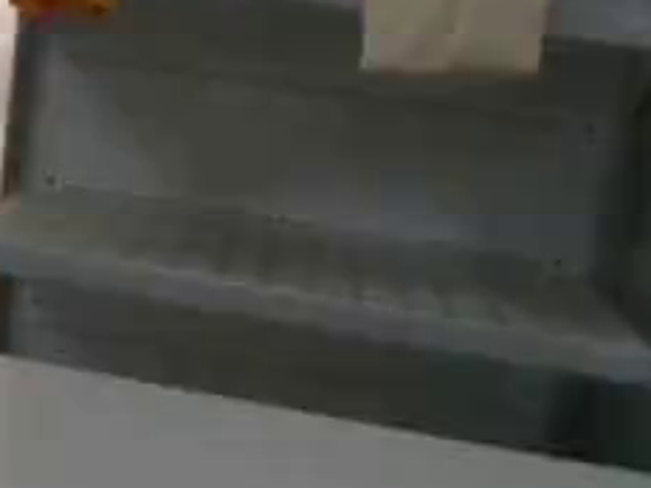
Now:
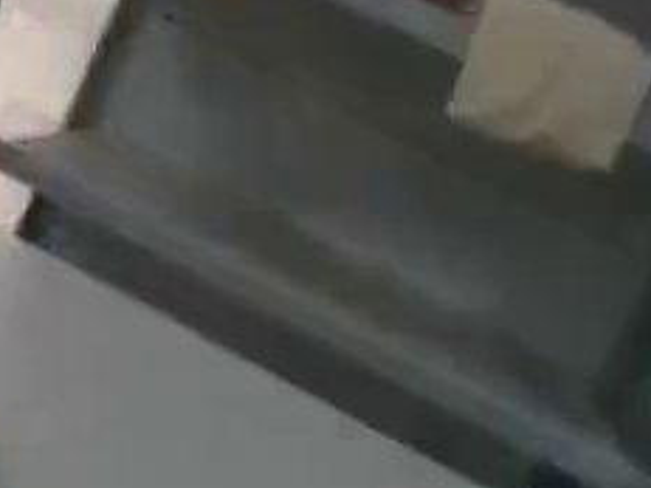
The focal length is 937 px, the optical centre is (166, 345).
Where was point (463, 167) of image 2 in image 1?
[397, 107]
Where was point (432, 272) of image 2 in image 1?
[401, 217]
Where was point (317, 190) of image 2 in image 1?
[263, 175]
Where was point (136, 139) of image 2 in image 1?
[74, 183]
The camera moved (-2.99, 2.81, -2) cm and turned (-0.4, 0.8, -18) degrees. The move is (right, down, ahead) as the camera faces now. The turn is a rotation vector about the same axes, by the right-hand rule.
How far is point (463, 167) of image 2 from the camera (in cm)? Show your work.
In image 1: (397, 107)
Lens distortion: small
Corrected for the turn = (397, 107) rotated by (0.4, -0.8, 18) degrees = (447, 182)
Shift in x = 447 - 463 = -16 px
Pixels from centre = 447 - 166 = 281 px
Depth = (focal length * move right - pixels from centre * move ahead) / shift = (937 * (-2.99) - 281 * (-2)) / (-16) = (-2801.63 - (-562)) / (-16) = -2239.63 / (-16) = 140.0 cm
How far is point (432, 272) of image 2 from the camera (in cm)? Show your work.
In image 1: (401, 217)
Lens distortion: small
Corrected for the turn = (401, 217) rotated by (0.4, -0.8, 18) degrees = (416, 288)
Shift in x = 416 - 432 = -16 px
Pixels from centre = 416 - 166 = 250 px
Depth = (focal length * move right - pixels from centre * move ahead) / shift = (937 * (-2.99) - 250 * (-2)) / (-16) = (-2801.63 - (-500)) / (-16) = -2301.63 / (-16) = 143.9 cm
